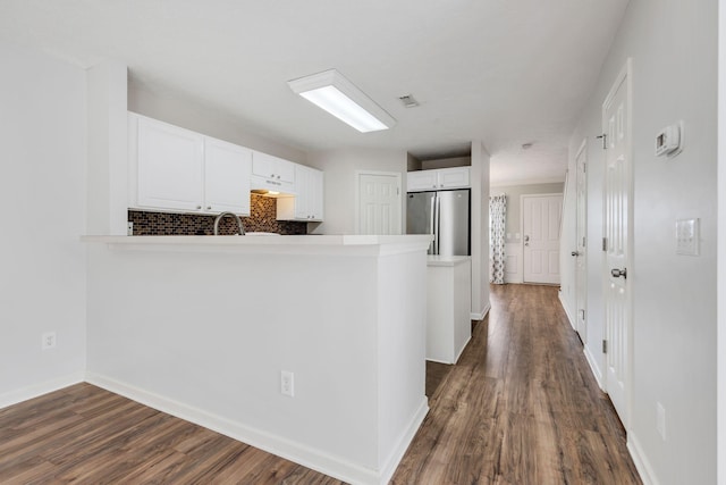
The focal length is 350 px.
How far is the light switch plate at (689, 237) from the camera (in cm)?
113.0
